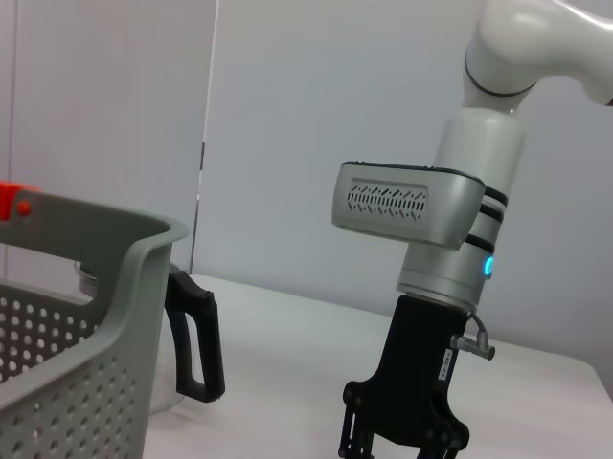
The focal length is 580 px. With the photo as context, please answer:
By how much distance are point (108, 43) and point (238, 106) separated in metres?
0.260

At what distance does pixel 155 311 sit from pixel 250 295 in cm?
54.5

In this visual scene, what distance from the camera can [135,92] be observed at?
0.690 metres

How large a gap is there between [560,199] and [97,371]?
69.1 cm

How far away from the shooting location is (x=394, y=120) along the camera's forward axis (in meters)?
0.818

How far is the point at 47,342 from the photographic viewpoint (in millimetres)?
367

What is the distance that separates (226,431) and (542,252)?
1.696 feet

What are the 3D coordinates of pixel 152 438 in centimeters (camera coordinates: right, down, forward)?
(-11.5, 16.1, 46.0)

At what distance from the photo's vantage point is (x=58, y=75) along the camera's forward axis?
1.848ft

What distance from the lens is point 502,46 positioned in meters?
0.400

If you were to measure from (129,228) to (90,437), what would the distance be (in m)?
0.123

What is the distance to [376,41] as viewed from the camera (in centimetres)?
80.7

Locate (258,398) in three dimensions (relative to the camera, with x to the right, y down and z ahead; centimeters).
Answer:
(-3.9, 15.5, 54.7)

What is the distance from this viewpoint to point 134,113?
0.695 m

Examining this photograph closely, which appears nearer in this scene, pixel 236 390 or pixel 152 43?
pixel 236 390

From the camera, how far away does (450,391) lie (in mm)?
623

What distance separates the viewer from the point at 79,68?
589mm

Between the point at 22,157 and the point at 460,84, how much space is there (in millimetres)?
550

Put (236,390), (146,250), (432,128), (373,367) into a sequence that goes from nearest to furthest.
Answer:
(146,250)
(236,390)
(373,367)
(432,128)

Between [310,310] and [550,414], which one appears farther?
[310,310]

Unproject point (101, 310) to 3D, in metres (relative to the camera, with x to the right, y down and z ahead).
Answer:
(-0.120, 0.047, 0.354)

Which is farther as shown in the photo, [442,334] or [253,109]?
[253,109]

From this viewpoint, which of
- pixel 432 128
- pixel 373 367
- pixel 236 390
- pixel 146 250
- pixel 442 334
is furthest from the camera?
pixel 432 128
